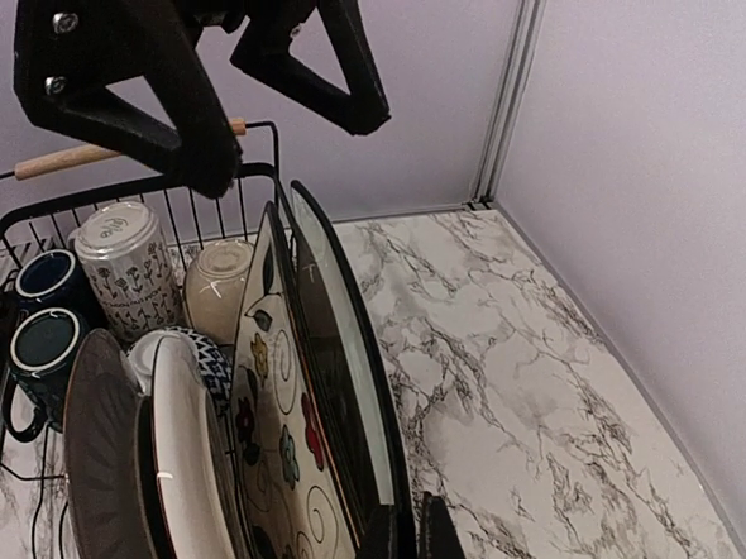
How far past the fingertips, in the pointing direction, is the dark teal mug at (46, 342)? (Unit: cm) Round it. 18
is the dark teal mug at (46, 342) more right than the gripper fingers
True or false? false
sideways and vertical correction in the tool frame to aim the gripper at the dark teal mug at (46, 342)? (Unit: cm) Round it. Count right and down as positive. -29, 6
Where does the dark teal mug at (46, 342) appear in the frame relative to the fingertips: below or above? above
